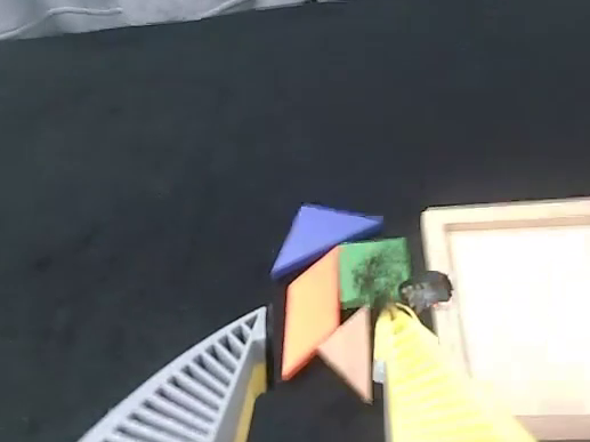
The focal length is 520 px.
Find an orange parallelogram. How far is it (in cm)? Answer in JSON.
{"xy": [310, 320], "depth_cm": 25.2}
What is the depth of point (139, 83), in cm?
39.6
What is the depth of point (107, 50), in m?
0.43
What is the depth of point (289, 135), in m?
0.34
